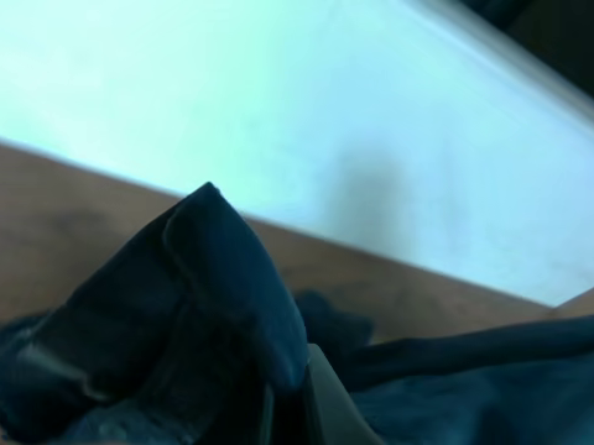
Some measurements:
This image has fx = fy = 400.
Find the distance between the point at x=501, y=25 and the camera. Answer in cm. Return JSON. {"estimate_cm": 50.0}
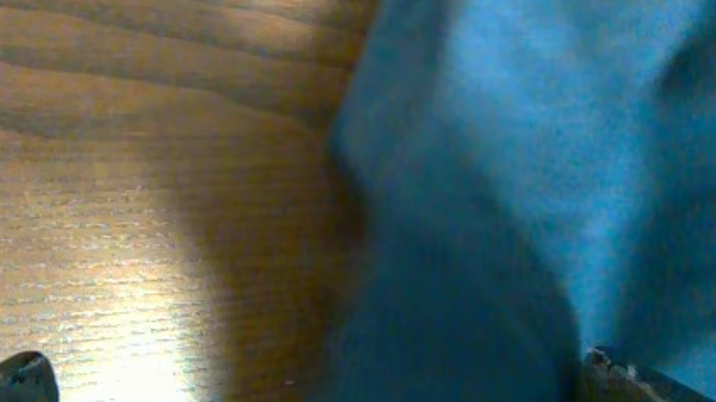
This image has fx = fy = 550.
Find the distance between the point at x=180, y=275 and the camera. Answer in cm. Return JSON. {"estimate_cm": 16.7}
